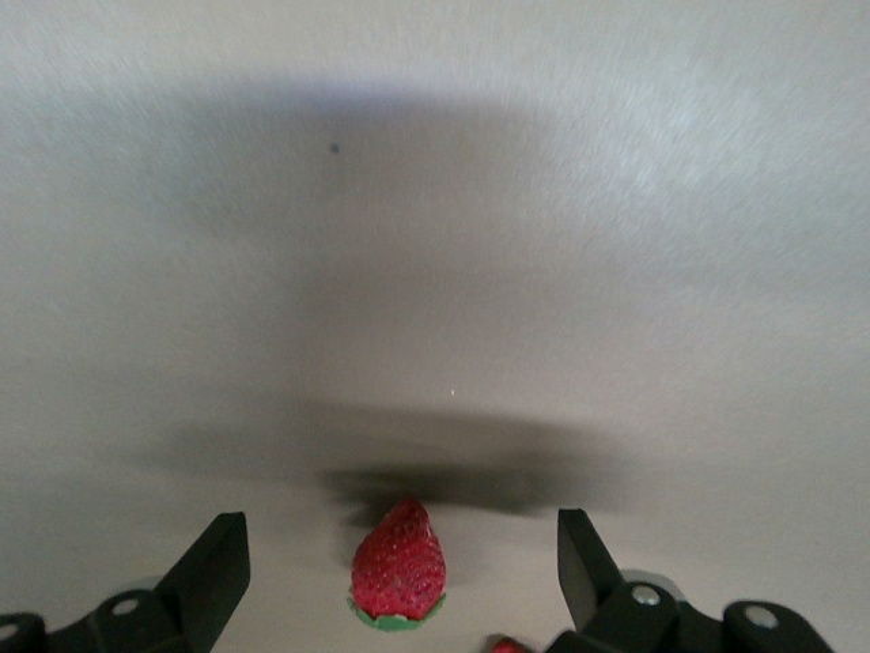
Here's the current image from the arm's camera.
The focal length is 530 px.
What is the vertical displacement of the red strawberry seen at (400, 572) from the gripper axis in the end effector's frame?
Down 1.2 centimeters.
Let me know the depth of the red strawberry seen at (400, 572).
15.6 centimeters.
